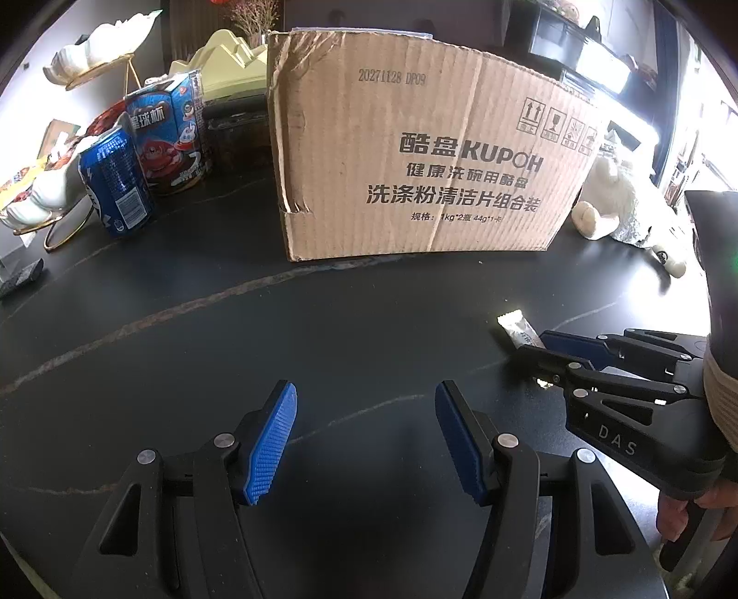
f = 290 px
Q: in the picture how much farther away the blue snack carton at pixel [170, 137] is than the candy at pixel [517, 327]
Round it. Answer in a sentence.
A: The difference in camera distance, the blue snack carton at pixel [170, 137] minus the candy at pixel [517, 327], is 0.04 meters.
Q: in the picture how much farther away the surface at [260, 256] is than the surface at [548, 437]
Round it. Answer in a sentence.
A: The difference in camera distance, the surface at [260, 256] minus the surface at [548, 437], is 0.07 meters.
Q: in the picture how much farther away the surface at [509, 304] is than the surface at [237, 461]
Round it. Answer in a sentence.
A: The difference in camera distance, the surface at [509, 304] minus the surface at [237, 461], is 0.13 meters.
Q: How much distance lies between the blue snack carton at pixel [170, 137] and the surface at [260, 256], point to point? Round it. Answer in a sentence.
A: Measured in 3D, the distance from the blue snack carton at pixel [170, 137] to the surface at [260, 256] is 0.19 meters.
Q: How far back from the lens is the cardboard box at pixel [415, 160]? Round it. Answer in a sentence.
A: As far as I can tell, the cardboard box at pixel [415, 160] is 0.15 meters from the camera.
